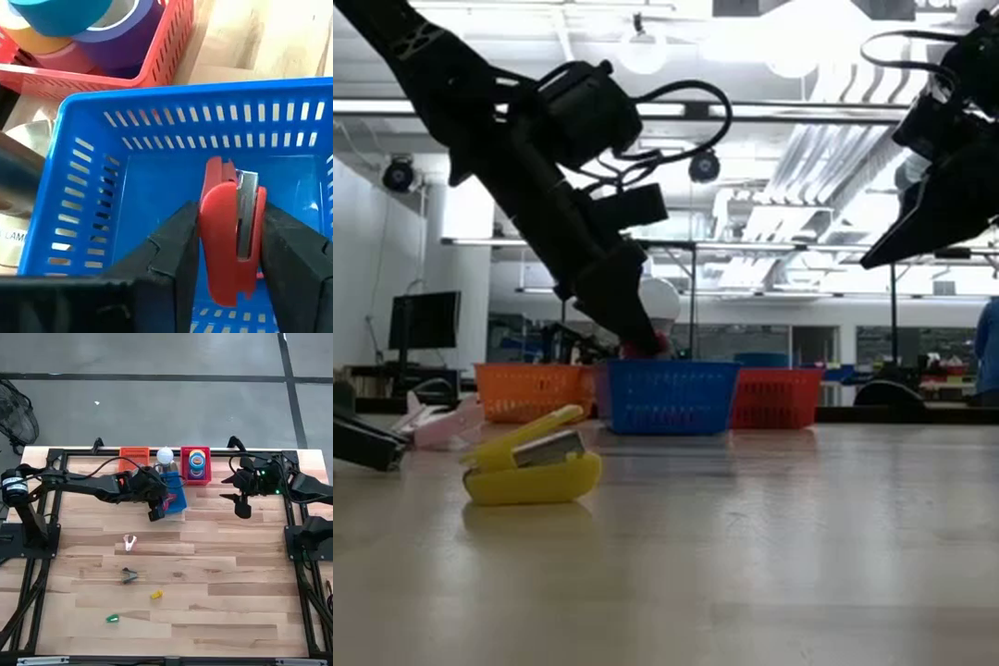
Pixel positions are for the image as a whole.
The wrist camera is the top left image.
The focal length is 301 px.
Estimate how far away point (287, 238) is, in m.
0.077
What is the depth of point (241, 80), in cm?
20.9
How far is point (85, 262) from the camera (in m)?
0.163
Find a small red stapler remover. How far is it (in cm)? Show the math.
Position in the image: (221, 230)
Endpoints: (220, 305), (237, 169)
Size in pixels = sqrt((237 - 220)^2 + (305 - 169)^2) = 137 px
Actual size ≈ 4.4 cm
Depth = focal length * actual size / size in pixels = 301 * 4.4 / 137 = 9.7 cm
